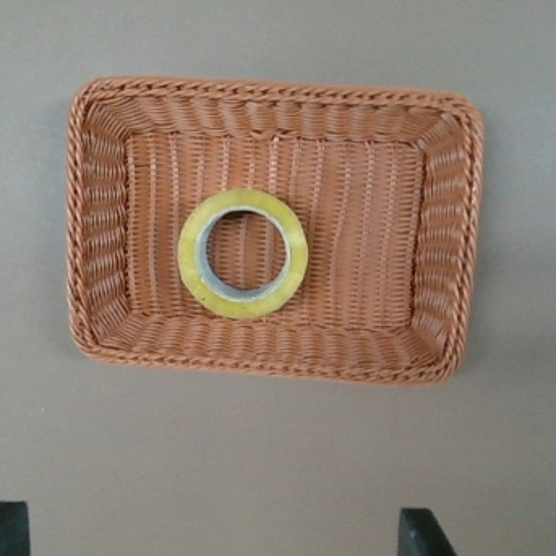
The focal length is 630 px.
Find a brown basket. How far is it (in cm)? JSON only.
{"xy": [373, 167], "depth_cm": 57.0}
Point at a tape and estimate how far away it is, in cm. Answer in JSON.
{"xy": [229, 302], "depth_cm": 54.4}
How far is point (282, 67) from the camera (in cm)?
56.6
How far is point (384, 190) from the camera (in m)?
0.572
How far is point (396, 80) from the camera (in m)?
0.560
